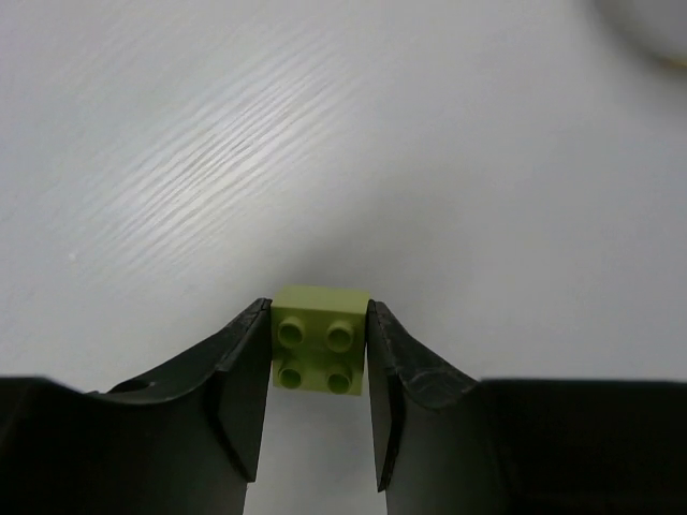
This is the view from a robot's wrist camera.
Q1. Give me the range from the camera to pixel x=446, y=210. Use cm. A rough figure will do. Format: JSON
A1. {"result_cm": 22}

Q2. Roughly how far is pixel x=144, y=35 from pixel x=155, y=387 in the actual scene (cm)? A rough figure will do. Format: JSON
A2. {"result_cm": 18}

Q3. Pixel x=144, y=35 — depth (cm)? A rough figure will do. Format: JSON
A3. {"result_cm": 19}

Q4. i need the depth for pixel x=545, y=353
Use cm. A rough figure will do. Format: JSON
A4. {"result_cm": 23}

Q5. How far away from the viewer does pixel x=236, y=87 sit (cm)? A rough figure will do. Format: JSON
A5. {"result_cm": 20}

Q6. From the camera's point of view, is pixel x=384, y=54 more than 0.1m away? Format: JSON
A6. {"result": true}

